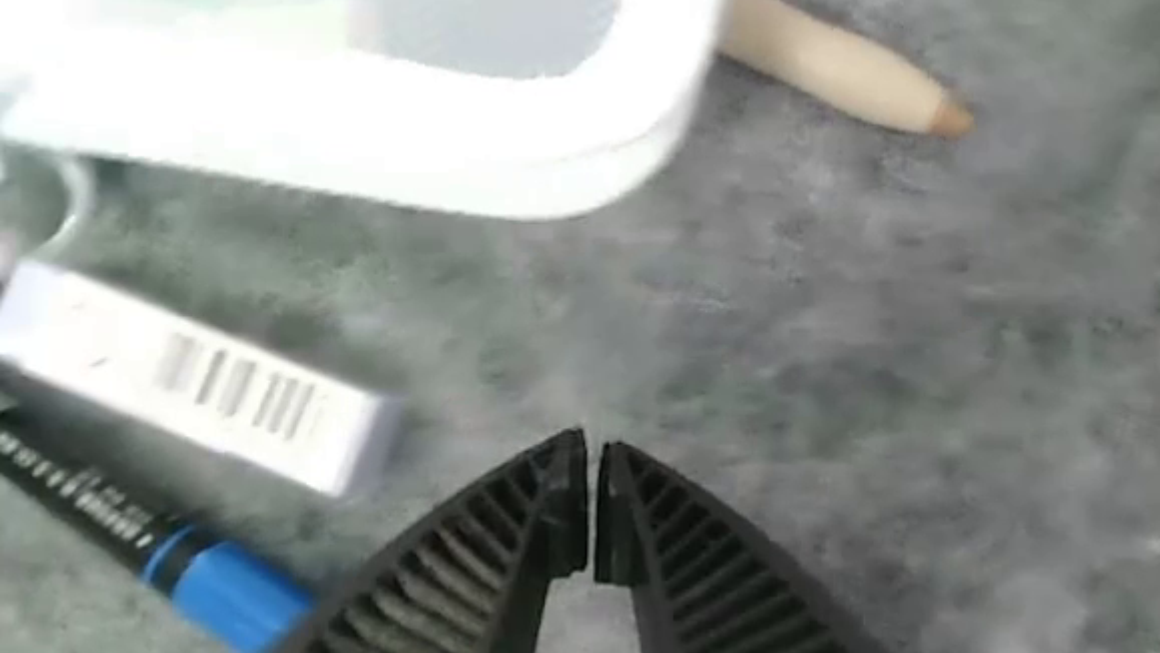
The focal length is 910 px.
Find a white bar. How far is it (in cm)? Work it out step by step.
Position in the image: (203, 383)
Endpoints: (172, 433), (213, 328)
Size in pixels = sqrt((213 - 172)**2 + (433 - 328)**2) = 113 px
Physical size ~ 1.7 cm
Distance = focal length * physical size / size in pixels = 910 * 1.7 / 113 = 13.7 cm
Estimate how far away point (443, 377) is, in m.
0.144
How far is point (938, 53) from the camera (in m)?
0.138
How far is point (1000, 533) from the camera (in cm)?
13.1
